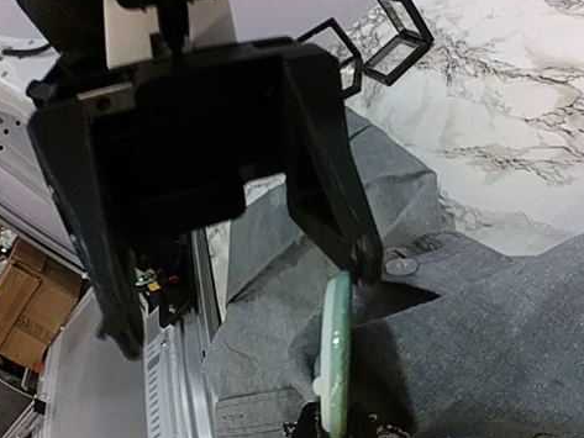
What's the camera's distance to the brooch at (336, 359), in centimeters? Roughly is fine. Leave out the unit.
9
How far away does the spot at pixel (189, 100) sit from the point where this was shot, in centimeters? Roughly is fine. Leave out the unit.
14
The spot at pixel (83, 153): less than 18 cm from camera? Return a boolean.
True
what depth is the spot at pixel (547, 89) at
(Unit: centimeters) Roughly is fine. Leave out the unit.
30
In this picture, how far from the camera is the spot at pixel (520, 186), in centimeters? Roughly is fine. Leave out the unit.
28
